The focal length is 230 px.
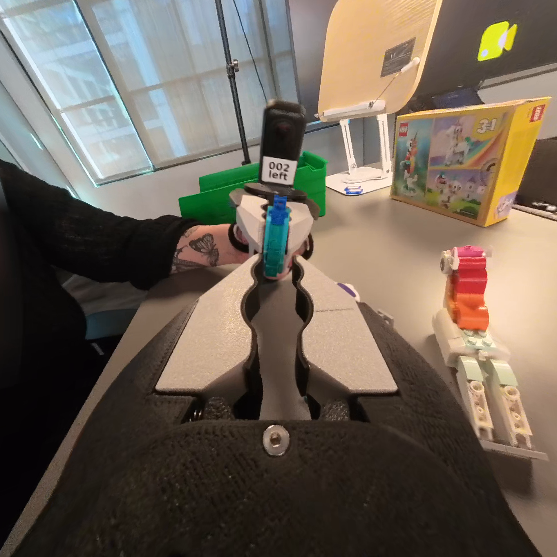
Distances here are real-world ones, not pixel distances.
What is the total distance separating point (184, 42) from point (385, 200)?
2.839 m

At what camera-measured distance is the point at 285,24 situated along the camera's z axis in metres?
2.177

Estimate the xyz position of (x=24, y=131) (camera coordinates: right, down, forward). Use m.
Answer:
(-2.445, -1.415, 2.247)

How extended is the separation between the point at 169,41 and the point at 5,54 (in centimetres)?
140.9

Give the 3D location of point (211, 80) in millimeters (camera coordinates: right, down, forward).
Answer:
(-669, -1968, 2319)

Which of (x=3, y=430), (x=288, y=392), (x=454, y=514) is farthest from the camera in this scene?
(x=3, y=430)

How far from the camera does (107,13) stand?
201.6 centimetres

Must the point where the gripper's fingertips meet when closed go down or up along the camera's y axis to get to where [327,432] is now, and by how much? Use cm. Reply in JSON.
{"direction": "down", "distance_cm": 4.7}

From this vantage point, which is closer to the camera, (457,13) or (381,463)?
(381,463)

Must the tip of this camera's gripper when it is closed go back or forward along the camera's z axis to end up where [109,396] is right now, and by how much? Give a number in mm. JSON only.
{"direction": "back", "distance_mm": 91}

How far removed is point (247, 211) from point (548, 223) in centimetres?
39.6

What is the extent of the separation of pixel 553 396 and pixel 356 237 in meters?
0.276

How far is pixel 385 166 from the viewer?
0.564 meters

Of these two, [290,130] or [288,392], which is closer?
[288,392]

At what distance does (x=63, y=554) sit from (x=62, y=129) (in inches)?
141.11

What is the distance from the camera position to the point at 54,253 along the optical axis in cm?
34.4

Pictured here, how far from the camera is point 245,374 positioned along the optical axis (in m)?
0.070

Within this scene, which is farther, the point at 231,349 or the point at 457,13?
the point at 457,13

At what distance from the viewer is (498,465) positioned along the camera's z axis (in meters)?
0.132

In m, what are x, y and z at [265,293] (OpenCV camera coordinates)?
(-0.017, 0.020, 0.308)

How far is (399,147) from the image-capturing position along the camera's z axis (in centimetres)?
42.1

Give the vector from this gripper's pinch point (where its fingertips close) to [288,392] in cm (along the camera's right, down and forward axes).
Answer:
(0.9, 10.7, 3.8)

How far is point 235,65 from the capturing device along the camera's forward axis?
0.790 meters

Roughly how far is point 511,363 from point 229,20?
315.1cm

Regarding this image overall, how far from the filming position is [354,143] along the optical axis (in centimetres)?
273.8

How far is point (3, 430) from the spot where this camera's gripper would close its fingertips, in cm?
32.1

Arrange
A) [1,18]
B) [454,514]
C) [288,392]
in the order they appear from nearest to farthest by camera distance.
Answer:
1. [454,514]
2. [288,392]
3. [1,18]
